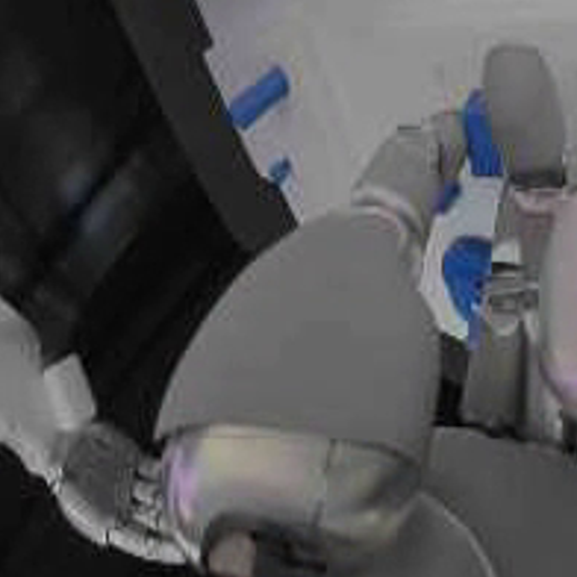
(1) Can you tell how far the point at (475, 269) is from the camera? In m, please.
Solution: around 0.193 m
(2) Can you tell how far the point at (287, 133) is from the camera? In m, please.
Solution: around 0.274 m
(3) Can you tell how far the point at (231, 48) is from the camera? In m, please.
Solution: around 0.277 m
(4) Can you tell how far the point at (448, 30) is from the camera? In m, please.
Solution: around 0.126 m
